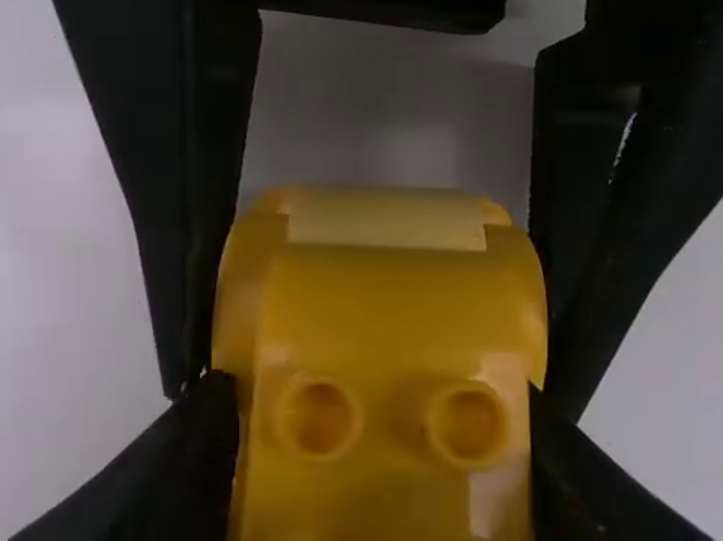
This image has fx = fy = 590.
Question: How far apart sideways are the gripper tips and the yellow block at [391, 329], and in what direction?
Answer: right by 4 millimeters

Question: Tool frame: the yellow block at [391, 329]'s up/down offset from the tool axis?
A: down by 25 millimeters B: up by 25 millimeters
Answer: B

